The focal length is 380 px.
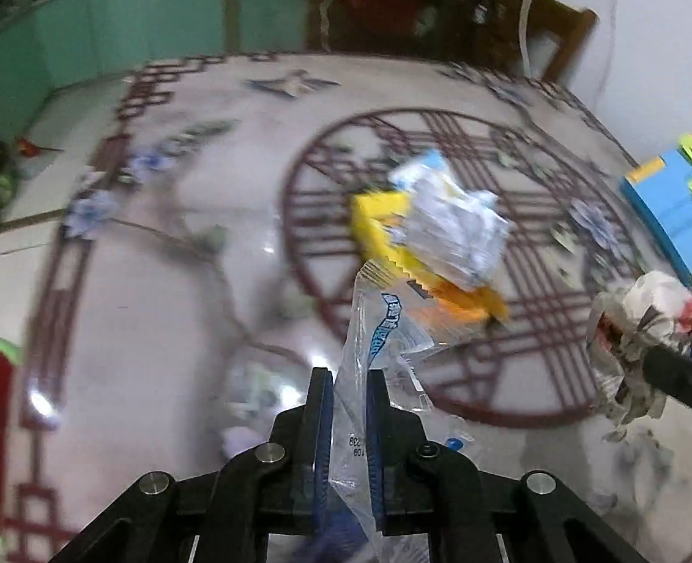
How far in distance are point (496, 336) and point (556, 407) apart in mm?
78

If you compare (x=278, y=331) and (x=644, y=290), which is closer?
(x=644, y=290)

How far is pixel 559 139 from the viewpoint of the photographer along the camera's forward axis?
19.86 inches

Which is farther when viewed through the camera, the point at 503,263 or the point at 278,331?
the point at 503,263

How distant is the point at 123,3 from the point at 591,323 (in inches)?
105.11

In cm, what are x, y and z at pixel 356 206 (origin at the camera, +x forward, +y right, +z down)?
(30.1, 0.8, -6.1)

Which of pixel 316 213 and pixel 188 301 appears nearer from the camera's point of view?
pixel 188 301

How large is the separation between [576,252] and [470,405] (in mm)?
228

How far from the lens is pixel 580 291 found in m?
0.322

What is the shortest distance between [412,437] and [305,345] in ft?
0.588

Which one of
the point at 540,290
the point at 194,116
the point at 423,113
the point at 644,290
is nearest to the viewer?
the point at 644,290

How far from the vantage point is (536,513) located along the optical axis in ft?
0.183

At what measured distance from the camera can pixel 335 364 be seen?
0.255 meters

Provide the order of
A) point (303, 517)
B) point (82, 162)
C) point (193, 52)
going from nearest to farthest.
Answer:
point (303, 517) → point (82, 162) → point (193, 52)

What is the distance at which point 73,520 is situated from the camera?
160mm

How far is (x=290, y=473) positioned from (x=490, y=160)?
44.5 cm

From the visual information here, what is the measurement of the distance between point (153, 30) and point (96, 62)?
0.468m

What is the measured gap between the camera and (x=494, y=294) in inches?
10.63

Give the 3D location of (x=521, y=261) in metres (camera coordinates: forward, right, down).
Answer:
(0.332, 0.168, -0.018)

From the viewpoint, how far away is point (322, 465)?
7.8 cm

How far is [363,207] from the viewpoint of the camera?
29.3 cm

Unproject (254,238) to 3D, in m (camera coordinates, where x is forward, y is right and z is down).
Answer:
(0.310, -0.078, -0.036)

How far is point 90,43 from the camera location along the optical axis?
5.435 ft
